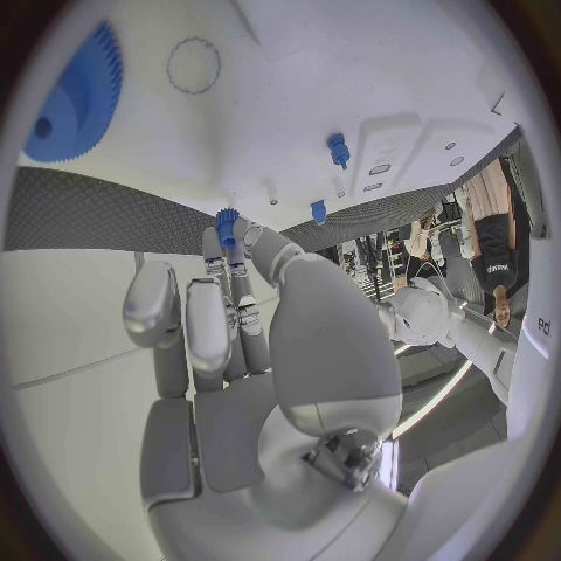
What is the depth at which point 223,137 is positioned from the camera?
82mm

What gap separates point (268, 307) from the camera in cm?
134.0

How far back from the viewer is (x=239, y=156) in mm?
101

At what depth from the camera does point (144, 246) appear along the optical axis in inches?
7.40

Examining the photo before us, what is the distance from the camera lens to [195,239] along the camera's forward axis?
238mm

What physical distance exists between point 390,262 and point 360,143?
436.3 cm

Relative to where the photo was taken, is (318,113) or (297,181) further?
(297,181)

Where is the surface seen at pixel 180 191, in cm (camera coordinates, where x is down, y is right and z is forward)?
(-6.5, -8.5, 11.9)

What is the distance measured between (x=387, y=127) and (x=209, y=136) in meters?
0.13

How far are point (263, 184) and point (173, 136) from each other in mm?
91

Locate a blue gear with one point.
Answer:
(75, 98)

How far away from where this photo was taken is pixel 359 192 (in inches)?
7.23

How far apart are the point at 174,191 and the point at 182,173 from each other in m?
0.02

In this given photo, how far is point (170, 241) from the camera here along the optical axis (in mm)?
213

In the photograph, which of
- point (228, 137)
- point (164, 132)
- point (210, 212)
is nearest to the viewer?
point (164, 132)

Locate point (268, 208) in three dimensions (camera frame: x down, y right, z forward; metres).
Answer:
(-0.075, -0.008, 0.196)

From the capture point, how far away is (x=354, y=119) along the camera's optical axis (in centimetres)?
7.9

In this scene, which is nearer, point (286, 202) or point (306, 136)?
point (306, 136)
